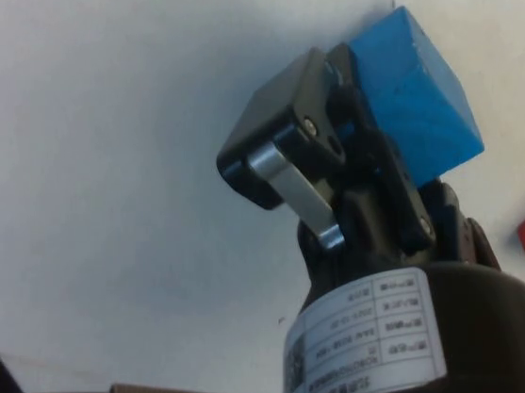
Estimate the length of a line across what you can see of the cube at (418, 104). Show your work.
Real size ≈ 7.3 cm
Endpoints: (369, 26), (457, 165)
Apparent size = √((457 − 369)² + (165 − 26)²) = 165 px
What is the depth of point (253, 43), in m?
0.274
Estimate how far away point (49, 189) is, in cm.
34.3
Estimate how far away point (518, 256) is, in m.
0.367
